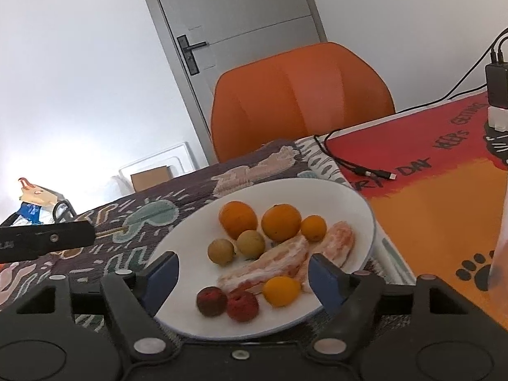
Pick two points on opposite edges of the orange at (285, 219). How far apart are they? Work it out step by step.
Physical size: about 3.8 cm
Opposite edges: (265, 233), (298, 211)
Size in the image = sqrt((298 - 265)^2 + (233 - 211)^2) = 40 px
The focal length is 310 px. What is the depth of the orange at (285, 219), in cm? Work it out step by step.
Depth = focal length * physical size / size in the image = 310 * 3.8 / 40 = 29.4 cm
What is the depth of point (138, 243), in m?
0.400
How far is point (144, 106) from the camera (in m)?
1.688
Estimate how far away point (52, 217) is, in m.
1.665
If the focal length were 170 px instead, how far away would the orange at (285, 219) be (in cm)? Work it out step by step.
Depth = focal length * physical size / size in the image = 170 * 3.8 / 40 = 16.1 cm
